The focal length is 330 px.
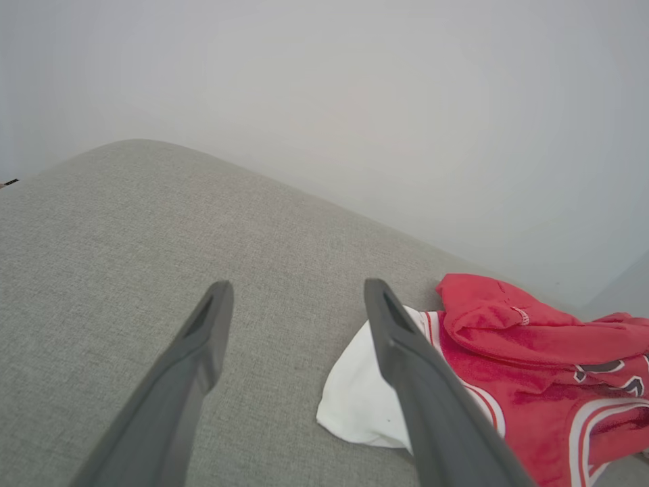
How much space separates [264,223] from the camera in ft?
1.187

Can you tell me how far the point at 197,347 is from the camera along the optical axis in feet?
0.259

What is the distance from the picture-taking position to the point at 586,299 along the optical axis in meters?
0.776

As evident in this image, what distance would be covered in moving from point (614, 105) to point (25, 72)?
1088 mm

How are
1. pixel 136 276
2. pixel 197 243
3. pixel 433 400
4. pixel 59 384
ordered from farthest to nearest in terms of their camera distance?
pixel 197 243 → pixel 136 276 → pixel 59 384 → pixel 433 400

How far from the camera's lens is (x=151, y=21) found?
1.753 feet

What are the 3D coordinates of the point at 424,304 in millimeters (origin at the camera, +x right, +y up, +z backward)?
(100, -61, -343)

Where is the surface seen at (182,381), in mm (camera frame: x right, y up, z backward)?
(-30, -30, -71)

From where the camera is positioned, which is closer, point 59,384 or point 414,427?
point 414,427

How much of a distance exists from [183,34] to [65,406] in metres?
0.589

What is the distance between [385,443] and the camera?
22.2cm

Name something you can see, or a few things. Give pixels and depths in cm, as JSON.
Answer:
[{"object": "garment", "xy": [548, 366], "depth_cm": 26.5}]

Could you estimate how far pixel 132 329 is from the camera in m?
0.218

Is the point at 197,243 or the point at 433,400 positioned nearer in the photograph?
the point at 433,400

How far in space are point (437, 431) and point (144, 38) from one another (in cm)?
71.4

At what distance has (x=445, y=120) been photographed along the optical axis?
1.924ft

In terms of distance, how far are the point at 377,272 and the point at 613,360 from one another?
0.202 meters

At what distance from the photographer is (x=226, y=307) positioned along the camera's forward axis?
96 mm
